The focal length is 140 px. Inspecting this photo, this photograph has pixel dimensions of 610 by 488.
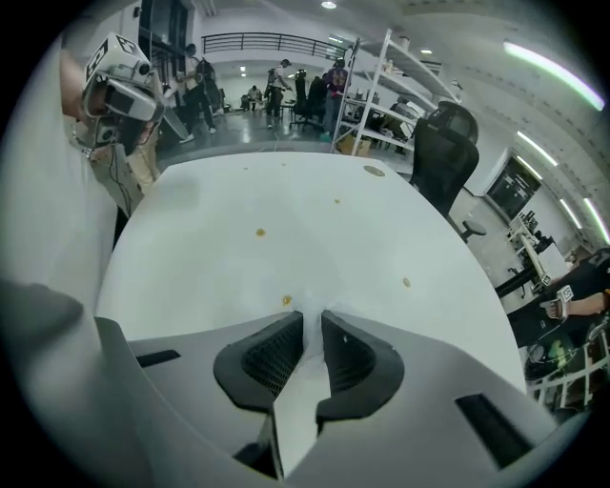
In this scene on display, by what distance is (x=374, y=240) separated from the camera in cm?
17.4

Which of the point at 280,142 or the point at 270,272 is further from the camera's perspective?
the point at 280,142

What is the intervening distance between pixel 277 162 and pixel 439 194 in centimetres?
79.9

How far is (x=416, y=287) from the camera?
14.0 centimetres

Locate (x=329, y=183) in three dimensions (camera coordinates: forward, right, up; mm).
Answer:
(246, 32, 105)

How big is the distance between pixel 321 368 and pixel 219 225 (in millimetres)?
181

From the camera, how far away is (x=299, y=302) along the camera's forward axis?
0.12m

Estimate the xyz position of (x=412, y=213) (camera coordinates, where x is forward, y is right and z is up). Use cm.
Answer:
(23.1, 18.5, 5.1)

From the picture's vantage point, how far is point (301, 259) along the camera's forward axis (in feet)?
0.47

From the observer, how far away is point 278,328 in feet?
0.25

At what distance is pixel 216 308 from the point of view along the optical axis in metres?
0.10

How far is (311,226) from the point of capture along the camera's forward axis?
6.86 inches

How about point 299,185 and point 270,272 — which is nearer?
point 270,272

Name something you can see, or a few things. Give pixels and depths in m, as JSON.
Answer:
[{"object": "tissue", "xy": [311, 302], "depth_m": 0.129}]

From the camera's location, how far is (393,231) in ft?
0.63

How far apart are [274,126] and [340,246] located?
3542 millimetres

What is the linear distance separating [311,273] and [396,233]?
0.14m

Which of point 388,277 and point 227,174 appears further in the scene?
point 227,174
